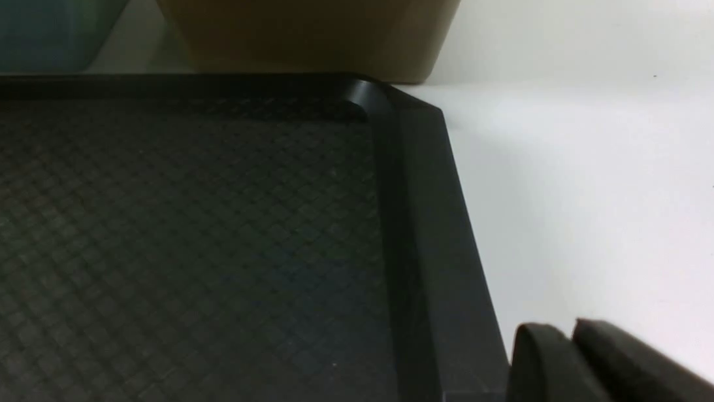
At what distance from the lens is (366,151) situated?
32.8 centimetres

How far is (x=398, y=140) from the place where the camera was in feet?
1.03

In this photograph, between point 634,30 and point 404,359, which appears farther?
point 634,30

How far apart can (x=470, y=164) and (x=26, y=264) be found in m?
0.23

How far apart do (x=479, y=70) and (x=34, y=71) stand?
0.988 feet

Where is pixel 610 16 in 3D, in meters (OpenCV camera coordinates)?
(0.192, -0.140, 0.458)

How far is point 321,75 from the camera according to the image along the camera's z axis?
0.37 meters

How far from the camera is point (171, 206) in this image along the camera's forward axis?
0.30 metres

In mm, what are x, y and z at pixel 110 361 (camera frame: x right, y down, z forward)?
(-97, 63, 232)

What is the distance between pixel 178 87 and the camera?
37.0 centimetres

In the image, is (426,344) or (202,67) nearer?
(426,344)

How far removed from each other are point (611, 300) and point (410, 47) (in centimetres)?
19.4

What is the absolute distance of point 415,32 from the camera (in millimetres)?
364

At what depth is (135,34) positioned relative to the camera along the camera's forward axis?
0.43 m

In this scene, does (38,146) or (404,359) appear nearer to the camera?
(404,359)

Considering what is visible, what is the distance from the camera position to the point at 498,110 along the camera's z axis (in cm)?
37.3

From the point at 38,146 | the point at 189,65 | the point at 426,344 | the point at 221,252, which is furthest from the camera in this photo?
the point at 189,65

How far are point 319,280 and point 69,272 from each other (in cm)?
11.3

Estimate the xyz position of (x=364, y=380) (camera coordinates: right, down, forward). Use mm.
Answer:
(3, 69, 225)

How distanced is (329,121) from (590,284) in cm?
16.6

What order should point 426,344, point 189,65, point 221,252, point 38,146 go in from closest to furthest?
point 426,344 → point 221,252 → point 38,146 → point 189,65

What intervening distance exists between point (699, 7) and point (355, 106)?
29.9 centimetres

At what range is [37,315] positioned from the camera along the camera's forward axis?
0.25m
